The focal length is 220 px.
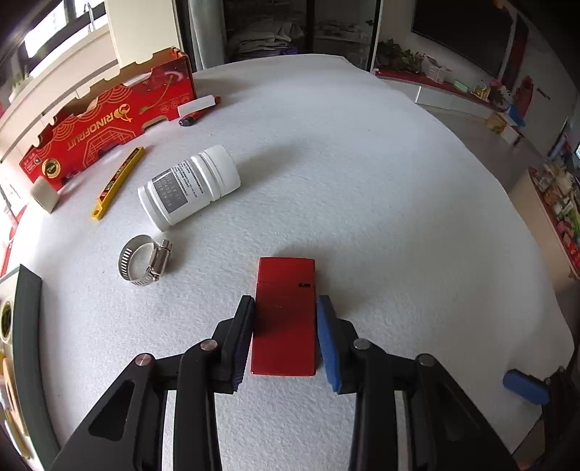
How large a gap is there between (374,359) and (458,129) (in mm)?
2384

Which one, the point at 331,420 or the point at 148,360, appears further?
the point at 331,420

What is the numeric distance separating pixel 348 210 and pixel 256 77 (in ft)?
1.086

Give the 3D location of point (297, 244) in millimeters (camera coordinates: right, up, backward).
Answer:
(9, 2, -148)

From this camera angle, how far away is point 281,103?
0.818ft

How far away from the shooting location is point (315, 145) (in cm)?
20.1

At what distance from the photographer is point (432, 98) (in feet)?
4.334

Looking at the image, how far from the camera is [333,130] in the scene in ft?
0.709

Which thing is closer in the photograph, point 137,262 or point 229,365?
point 229,365

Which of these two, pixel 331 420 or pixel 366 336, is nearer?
pixel 331 420

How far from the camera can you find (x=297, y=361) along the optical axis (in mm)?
103

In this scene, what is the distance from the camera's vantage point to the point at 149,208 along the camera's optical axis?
12.9cm

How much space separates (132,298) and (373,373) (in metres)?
0.152

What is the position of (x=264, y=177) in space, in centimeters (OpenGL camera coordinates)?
(-1.6, 5.8, -17.8)

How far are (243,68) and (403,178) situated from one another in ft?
1.324

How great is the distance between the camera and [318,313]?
0.109 metres

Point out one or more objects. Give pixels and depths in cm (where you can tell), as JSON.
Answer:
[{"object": "white textured table cover", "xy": [363, 199], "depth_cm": 16.7}, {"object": "yellow utility knife", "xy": [118, 183], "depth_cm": 17.8}, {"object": "red printed cardboard box", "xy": [109, 120]}, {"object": "metal hose clamp", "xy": [143, 261], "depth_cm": 14.1}, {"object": "small pale block", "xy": [44, 195]}, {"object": "flat red rectangular case", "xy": [284, 315], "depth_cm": 11.5}]

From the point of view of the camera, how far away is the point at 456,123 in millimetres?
1458
